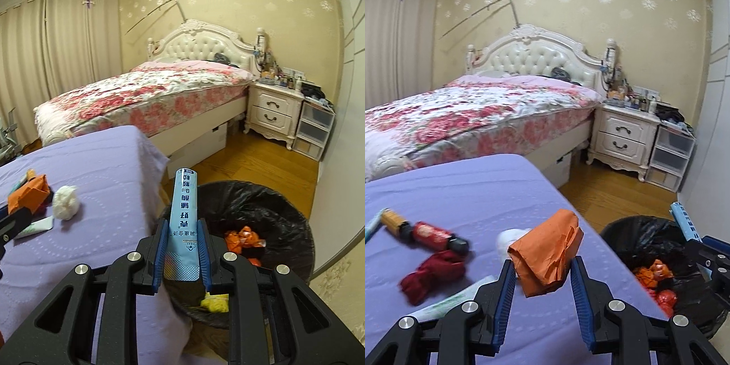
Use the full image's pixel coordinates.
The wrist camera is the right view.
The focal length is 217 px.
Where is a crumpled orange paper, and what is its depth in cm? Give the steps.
Pixel: (545, 252)
Endpoints: (532, 229), (566, 276)
Apparent size = √((566 - 532)² + (276 - 229)²) = 58 px
True size ≈ 3.3 cm
Depth = focal length × true size / apparent size = 217 × 3.3 / 58 = 12.3 cm
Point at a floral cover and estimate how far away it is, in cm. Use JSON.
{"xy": [469, 117], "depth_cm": 69.7}
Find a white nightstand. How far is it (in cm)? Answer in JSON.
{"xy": [624, 138], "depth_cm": 158.9}
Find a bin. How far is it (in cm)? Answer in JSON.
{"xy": [645, 233], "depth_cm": 40.0}
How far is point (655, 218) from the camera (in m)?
0.407
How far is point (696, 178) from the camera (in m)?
1.147
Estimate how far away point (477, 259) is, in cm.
21.5
